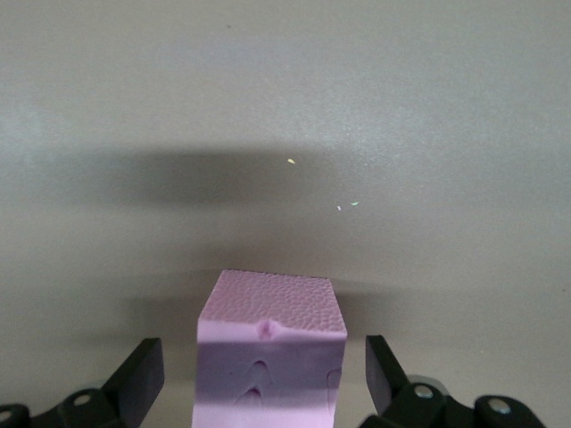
1. How far is the pink block @ (269, 352) from where the picture was taken? Answer in cm.
In camera coordinates, the pink block @ (269, 352) has a depth of 14.1 cm.
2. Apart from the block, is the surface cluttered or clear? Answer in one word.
Clear
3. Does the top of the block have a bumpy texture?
Yes, the top of the block is covered in a bumpy texture.
4. how far away is the spot at pixel (425, 47) from the camera in this shot
Answer in cm.
The depth of the spot at pixel (425, 47) is 17.6 cm.
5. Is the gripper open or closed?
Open, with its fingers apart
